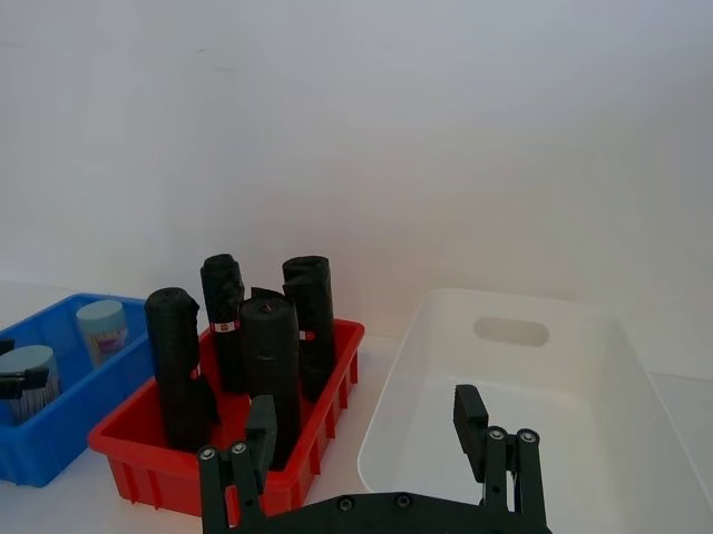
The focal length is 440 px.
The depth of point (139, 79) is 57.5 cm.
The photo places point (445, 325) at a depth of 49.6 cm.
Going straight from point (139, 79) to point (144, 220) covers 20.1 cm.
From where the picture was taken, point (312, 493) is about 38.3 cm away.
As the crow flies, point (505, 98) to point (166, 369) is 43.0 cm.
In camera coordinates, point (505, 98) has a depth of 46.6 cm.
Seen from the camera, point (166, 369) lies at a depth of 37.4 cm.
From the lens, point (144, 220) is about 66.1 cm away.
